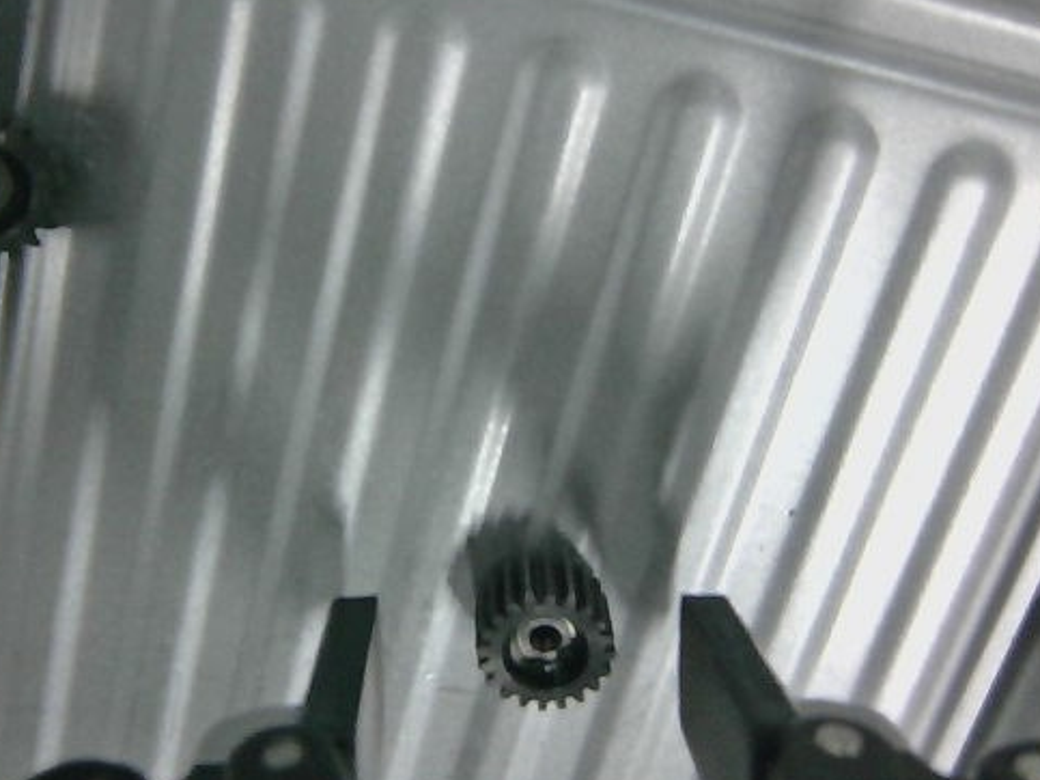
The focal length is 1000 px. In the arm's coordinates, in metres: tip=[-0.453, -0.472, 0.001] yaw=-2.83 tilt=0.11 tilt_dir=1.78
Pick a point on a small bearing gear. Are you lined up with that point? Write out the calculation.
Small bearing gear: pixel (535, 632)
Going straight down, the gripper lands at: (528, 653)
Offset right in the picture ≈ 0.002 m
Offset up in the picture ≈ 0.005 m
Picture right, in the arm's axes = (cos(yaw), sin(yaw)) = (cos(-2.83), sin(-2.83)) = (-0.952, -0.307)
Picture up, in the arm's axes = (-sin(yaw), cos(yaw)) = (0.307, -0.952)
Move = offset right × picture right + offset up × picture up = 0.002 × (-0.952, -0.307) + 0.005 × (0.307, -0.952) = (0.000, -0.005) m
Target = tip + move = (-0.453, -0.472) + (0.000, -0.005) = (-0.453, -0.477) m
Distance to move = √(0.000² + (-0.005)²) = 0.005 m
Lined up (within 0.02 m)? 0.005 < 0.02, so yes
